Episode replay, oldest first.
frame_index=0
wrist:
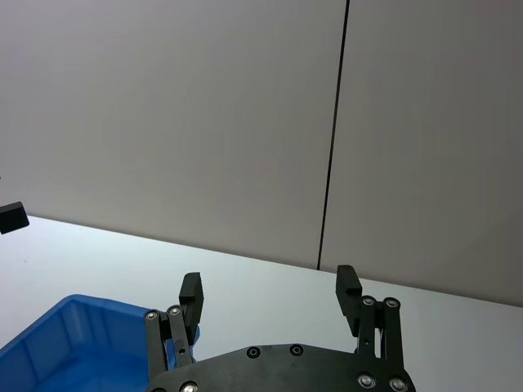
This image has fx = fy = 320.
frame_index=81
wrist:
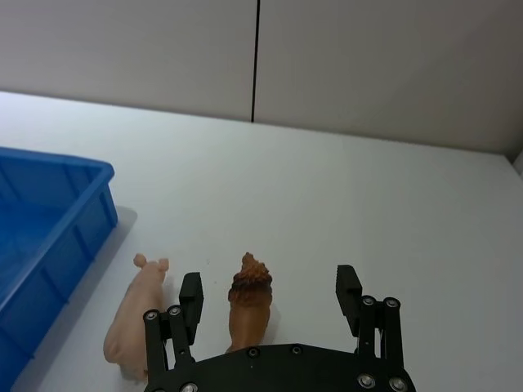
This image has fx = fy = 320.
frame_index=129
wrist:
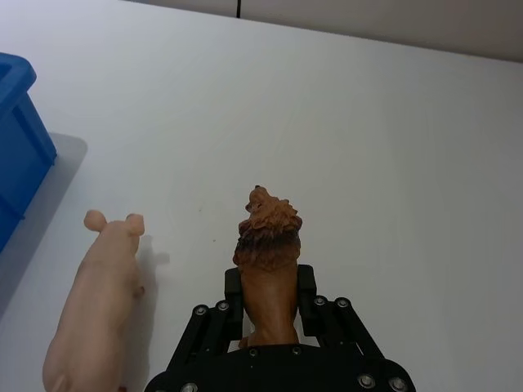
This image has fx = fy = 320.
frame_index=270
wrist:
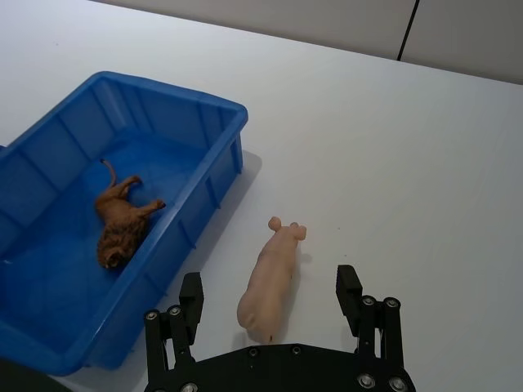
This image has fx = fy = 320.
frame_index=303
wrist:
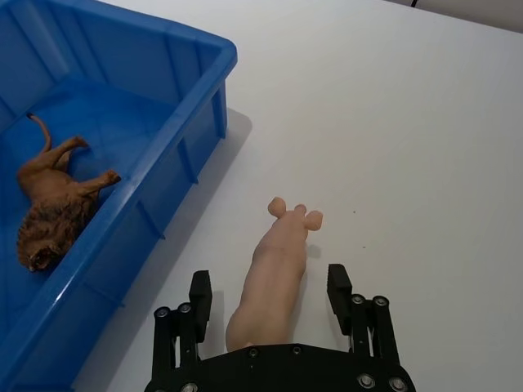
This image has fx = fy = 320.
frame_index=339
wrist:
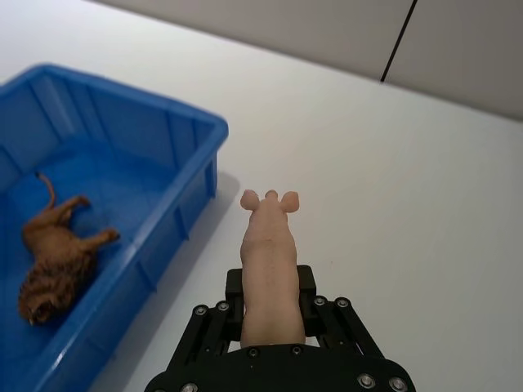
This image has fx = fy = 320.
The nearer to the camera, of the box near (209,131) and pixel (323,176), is the box near (209,131).
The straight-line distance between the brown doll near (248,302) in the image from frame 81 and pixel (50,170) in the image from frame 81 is 25.4 centimeters.
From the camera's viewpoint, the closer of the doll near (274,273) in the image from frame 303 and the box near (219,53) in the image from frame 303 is the doll.
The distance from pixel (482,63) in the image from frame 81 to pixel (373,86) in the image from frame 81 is 14.6 centimeters.
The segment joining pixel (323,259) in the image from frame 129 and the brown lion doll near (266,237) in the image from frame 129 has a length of 8.0 centimeters.
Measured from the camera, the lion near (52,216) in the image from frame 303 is 18.6 centimeters away.
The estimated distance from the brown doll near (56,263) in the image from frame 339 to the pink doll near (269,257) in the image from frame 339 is 14.5 centimeters.
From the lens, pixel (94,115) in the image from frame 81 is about 53.5 centimeters away.
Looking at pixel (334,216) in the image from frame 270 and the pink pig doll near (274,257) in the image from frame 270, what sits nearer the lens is the pink pig doll near (274,257) in the image from frame 270.
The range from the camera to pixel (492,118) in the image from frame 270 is 37.6 centimeters.
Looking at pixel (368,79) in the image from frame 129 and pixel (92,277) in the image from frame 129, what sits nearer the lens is pixel (92,277) in the image from frame 129.
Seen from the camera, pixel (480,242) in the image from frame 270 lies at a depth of 28.6 centimeters.
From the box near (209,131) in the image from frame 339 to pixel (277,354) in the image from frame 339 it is 18.1 centimeters.
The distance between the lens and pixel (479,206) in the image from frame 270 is 30.8 centimeters.
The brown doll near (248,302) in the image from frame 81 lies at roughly 23.8 centimeters from the camera.
